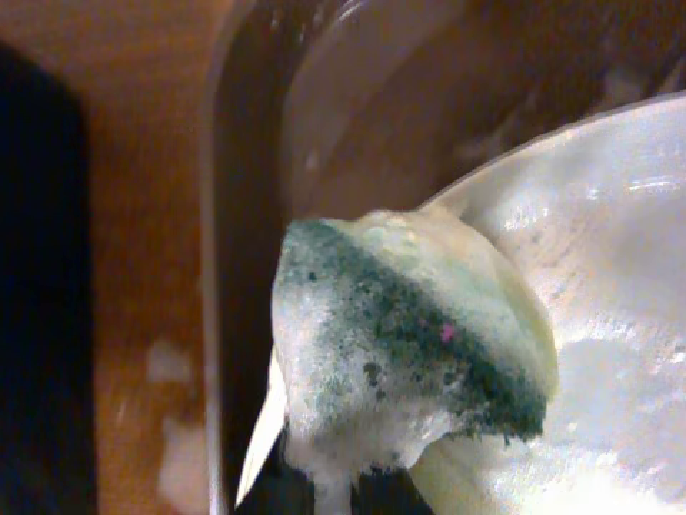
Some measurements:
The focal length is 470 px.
**Question:** How much distance separates the camera from the spot at (202, 326)?
**Answer:** 12.4 centimetres

**Question:** Distance between the spot at (553, 492) and the spot at (145, 59) please
**Answer:** 14.8 centimetres

**Question:** Next: the spot at (47, 166) or the spot at (553, 492), which is closer to the camera?
**Answer:** the spot at (553, 492)

